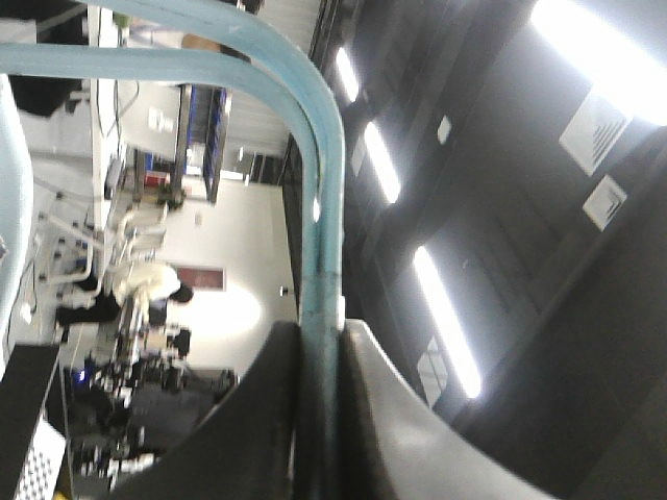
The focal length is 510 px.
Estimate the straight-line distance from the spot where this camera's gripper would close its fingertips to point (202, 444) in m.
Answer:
0.053

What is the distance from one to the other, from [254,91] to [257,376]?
70 millimetres

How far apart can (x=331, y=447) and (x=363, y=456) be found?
2.7 cm

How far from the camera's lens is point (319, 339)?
10.7 centimetres

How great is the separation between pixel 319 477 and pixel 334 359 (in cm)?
3.1

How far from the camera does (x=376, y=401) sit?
0.279 feet

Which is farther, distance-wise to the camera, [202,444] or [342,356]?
[342,356]

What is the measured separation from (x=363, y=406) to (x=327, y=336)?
0.022m

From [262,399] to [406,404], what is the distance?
24mm

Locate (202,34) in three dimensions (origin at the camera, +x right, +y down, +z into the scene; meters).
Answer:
(-0.029, -0.048, 0.123)

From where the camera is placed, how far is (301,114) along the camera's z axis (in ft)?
0.377

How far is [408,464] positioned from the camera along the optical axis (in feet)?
0.223

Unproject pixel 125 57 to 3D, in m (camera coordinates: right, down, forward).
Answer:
(-0.055, -0.049, 0.145)

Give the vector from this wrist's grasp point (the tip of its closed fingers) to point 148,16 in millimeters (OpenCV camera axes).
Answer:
(-41, -81, 1)

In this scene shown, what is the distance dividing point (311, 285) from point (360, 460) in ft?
0.139

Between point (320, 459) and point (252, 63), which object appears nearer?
point (320, 459)

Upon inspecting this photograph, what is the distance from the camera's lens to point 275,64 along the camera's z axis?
11.1cm

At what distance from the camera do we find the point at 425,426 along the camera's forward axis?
79 millimetres

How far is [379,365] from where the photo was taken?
97 millimetres

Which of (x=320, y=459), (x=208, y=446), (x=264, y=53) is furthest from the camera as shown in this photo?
(x=264, y=53)

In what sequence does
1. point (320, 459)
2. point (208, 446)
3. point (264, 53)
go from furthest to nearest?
point (264, 53) > point (320, 459) > point (208, 446)

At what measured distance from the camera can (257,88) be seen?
0.123 m

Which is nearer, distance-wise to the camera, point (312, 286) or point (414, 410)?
point (414, 410)

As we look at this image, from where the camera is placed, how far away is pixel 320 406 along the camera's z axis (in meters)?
0.097

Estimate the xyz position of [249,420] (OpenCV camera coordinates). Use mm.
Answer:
(-11, 28, 77)
